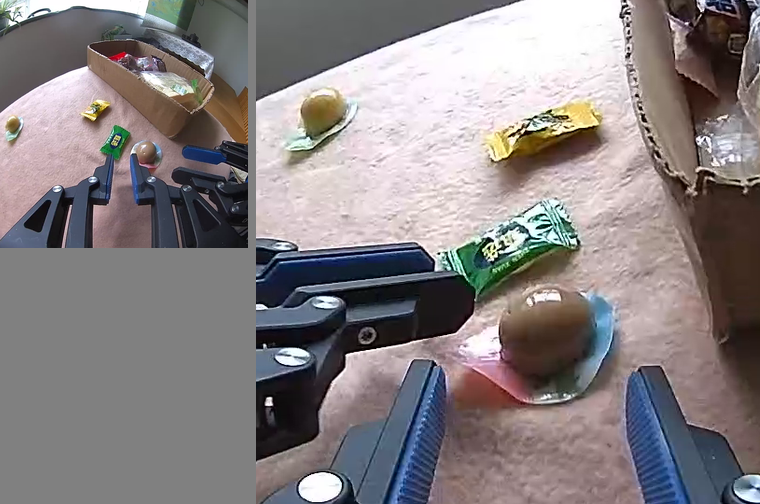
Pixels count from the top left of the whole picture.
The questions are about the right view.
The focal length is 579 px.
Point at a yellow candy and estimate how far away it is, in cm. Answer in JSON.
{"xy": [543, 129], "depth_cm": 22.4}
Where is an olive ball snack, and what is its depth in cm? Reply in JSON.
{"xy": [322, 111], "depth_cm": 30.1}
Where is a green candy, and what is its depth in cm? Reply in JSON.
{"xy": [513, 243], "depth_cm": 19.3}
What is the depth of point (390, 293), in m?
0.148
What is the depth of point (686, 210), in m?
0.110
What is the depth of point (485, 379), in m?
0.165
